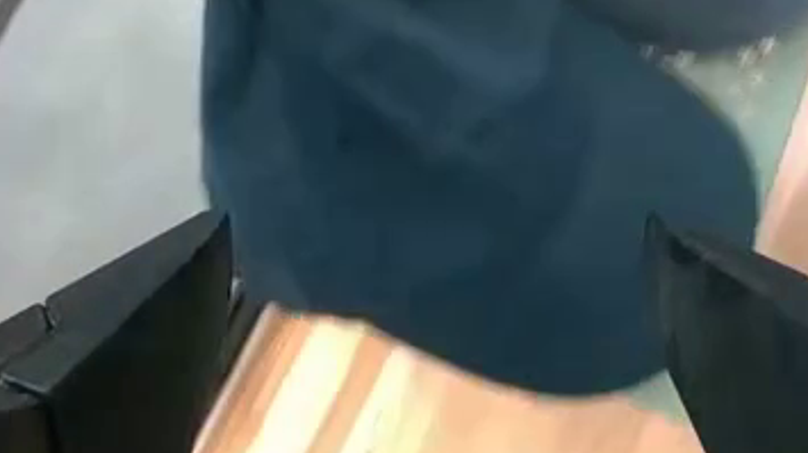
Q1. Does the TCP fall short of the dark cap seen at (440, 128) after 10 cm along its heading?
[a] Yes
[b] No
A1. a

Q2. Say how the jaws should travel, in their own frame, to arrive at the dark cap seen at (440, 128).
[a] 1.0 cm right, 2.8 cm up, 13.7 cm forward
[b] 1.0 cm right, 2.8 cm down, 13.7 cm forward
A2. b

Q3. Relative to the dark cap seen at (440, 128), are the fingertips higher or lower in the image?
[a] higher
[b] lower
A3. b

